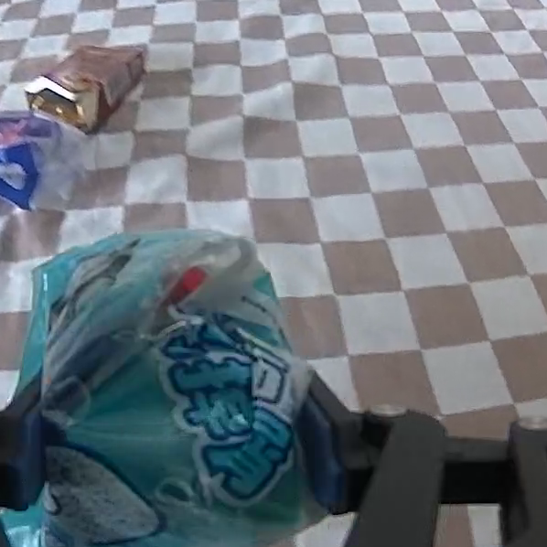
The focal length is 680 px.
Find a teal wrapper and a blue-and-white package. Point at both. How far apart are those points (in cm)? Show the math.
Teal wrapper: pixel (170, 373), depth ≈ 11.4 cm
Blue-and-white package: pixel (18, 159), depth ≈ 39.4 cm
Offset in the image plane ≈ 11.2 cm
Depth offset = 39.4 - 11.4 = 28.0 cm
Total distance = √(offset in the image plane² + depth offset²) = √(11.2² + 28.0²) = 30.2 cm
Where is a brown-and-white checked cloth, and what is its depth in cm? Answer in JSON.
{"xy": [374, 92], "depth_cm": 48.6}
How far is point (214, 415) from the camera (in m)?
0.111
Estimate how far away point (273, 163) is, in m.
0.434
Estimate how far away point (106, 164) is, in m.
0.448
